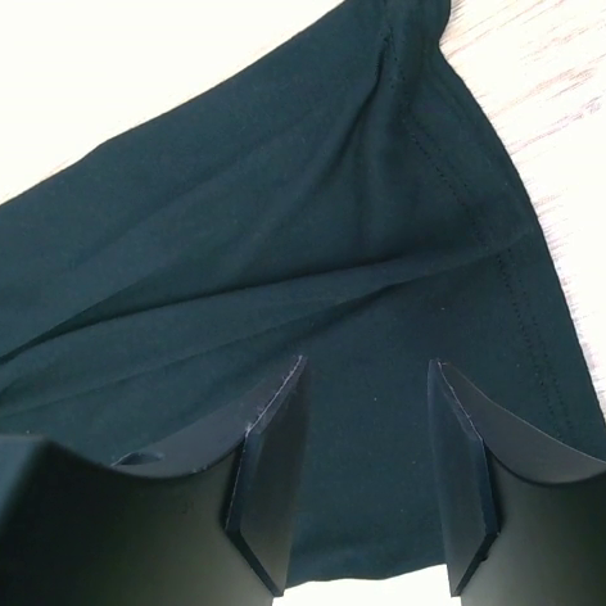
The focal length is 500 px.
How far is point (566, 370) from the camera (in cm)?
21.9
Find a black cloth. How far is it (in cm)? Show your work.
Pixel: (329, 208)
Edges: (150, 121), (413, 568)
Size in pixels = √((413 − 150)² + (568 − 121)²) = 519 px
True size ≈ 26.7 cm
Depth = focal length × true size ÷ size in pixels = 500 × 26.7 ÷ 519 = 25.7 cm
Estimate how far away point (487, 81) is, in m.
0.21
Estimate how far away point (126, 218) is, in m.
0.27
